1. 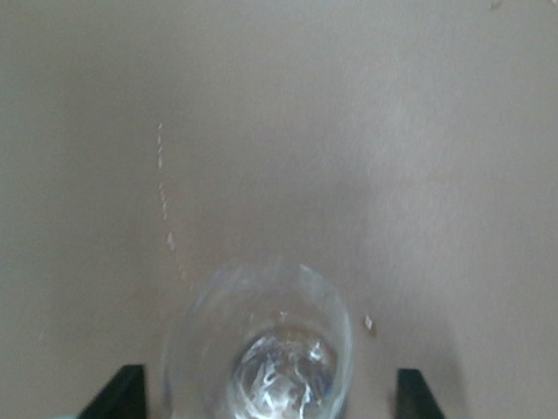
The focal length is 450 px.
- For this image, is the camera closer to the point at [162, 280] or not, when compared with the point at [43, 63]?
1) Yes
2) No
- 1)
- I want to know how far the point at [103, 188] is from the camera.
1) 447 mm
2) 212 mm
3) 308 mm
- 2)
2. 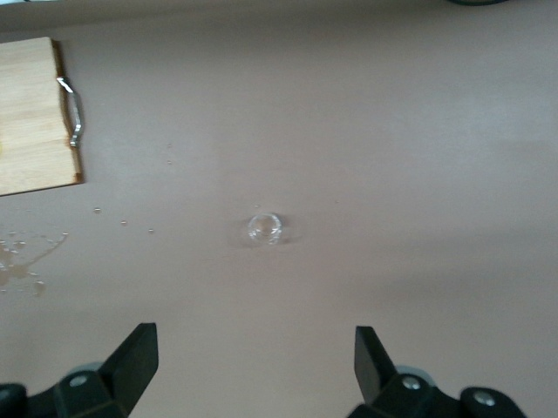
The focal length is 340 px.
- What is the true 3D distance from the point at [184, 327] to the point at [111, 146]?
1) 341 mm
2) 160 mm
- 1)
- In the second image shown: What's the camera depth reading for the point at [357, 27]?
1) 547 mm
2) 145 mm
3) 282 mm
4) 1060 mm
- 1)
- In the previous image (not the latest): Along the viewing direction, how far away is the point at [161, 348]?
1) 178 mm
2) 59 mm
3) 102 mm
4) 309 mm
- 1)
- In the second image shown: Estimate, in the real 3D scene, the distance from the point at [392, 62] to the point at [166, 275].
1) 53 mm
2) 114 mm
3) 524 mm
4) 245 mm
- 3)
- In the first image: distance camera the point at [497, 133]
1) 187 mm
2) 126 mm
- 1)
